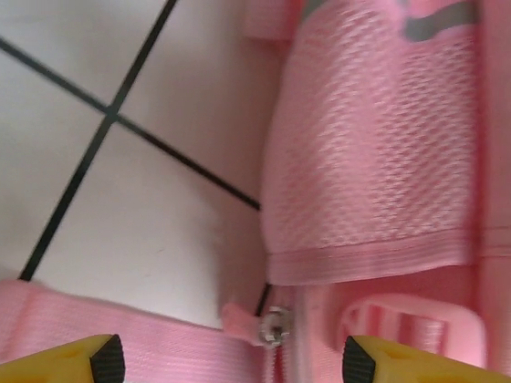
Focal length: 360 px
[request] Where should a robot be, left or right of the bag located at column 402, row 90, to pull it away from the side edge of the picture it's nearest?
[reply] left
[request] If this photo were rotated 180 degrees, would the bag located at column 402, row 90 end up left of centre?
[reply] yes
